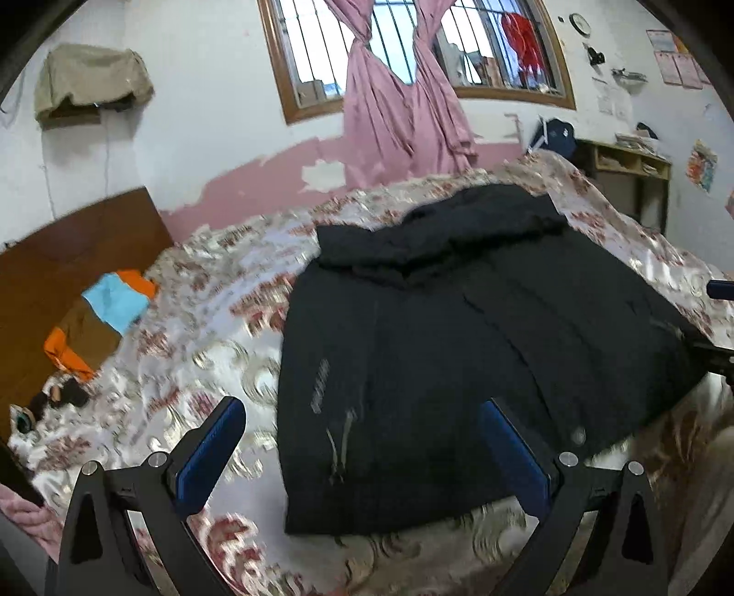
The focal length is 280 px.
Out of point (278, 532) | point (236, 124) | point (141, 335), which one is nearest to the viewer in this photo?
point (278, 532)

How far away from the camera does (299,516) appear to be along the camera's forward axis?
0.176 m

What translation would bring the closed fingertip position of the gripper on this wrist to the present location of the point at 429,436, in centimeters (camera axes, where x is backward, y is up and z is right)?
(-5.9, -4.9, 4.9)

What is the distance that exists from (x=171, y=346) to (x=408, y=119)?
133.4 cm

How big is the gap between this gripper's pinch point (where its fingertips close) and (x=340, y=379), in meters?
0.121

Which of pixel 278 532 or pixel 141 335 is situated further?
pixel 141 335

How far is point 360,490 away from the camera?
0.178 meters

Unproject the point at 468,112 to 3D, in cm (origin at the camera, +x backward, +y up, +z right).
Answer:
(-109.9, 107.2, 54.9)

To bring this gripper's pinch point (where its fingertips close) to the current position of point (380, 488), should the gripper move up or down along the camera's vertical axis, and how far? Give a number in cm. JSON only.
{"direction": "down", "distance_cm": 8.5}

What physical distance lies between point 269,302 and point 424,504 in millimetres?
321

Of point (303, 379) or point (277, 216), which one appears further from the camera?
point (277, 216)

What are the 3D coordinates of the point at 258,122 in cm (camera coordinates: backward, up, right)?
(-109.0, 97.7, -51.3)

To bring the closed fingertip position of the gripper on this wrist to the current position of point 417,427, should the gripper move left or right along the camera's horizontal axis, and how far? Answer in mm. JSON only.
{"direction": "right", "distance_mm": 41}

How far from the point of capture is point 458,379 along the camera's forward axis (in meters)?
0.209

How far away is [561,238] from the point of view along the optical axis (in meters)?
0.360

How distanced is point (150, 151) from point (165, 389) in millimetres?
1489

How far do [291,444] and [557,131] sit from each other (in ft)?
5.554

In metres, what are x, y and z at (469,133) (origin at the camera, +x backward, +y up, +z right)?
(-1.111, 0.925, 0.533)

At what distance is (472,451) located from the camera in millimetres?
173

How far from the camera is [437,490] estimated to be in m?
0.165

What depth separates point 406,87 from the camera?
1034mm

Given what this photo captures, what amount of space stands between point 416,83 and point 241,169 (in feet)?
3.241

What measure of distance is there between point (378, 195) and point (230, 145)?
835mm

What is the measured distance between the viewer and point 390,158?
1199 mm

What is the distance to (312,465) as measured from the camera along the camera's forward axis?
19.8 cm

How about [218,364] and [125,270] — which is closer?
[218,364]

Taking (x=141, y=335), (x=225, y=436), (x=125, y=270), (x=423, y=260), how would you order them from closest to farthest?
(x=225, y=436), (x=423, y=260), (x=141, y=335), (x=125, y=270)
